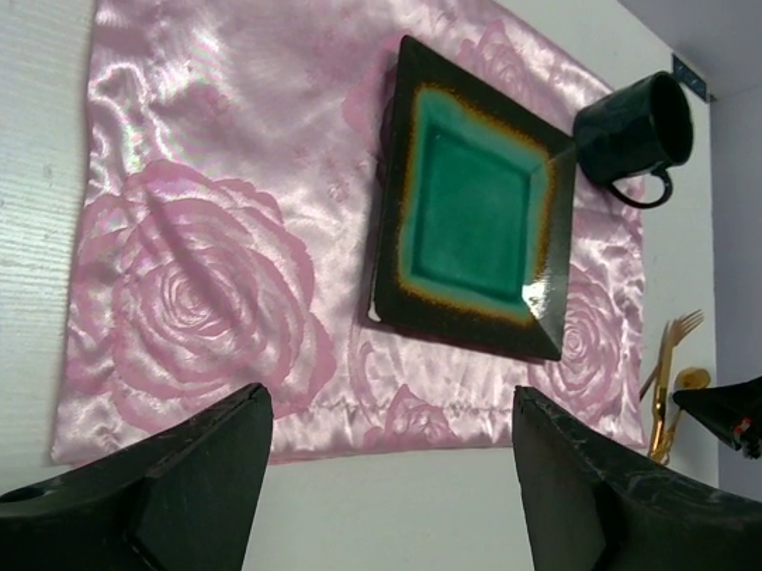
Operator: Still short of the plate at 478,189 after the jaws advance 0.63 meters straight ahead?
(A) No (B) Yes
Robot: A
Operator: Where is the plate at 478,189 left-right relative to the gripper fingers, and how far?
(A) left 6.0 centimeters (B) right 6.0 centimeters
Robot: B
